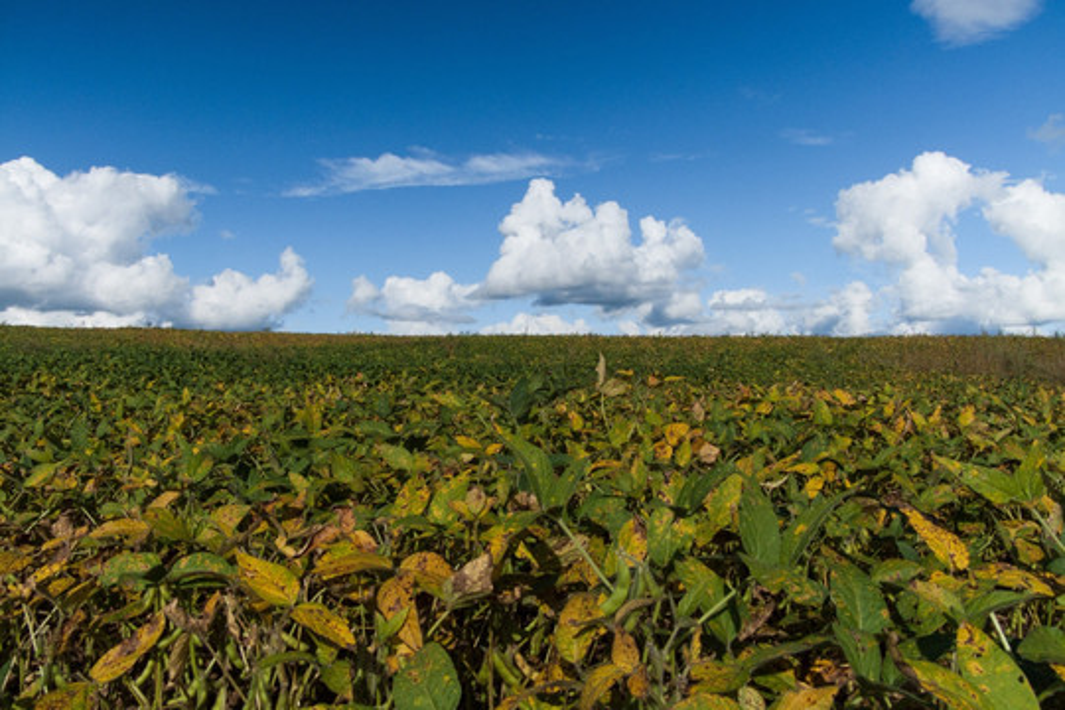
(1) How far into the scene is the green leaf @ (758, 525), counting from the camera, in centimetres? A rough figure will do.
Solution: roughly 85 centimetres
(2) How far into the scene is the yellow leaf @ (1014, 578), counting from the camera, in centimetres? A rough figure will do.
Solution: roughly 90 centimetres
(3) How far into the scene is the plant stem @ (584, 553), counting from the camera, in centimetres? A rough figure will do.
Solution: roughly 79 centimetres
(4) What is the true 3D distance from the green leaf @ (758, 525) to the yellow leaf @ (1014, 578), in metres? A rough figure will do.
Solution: roughly 0.28 metres
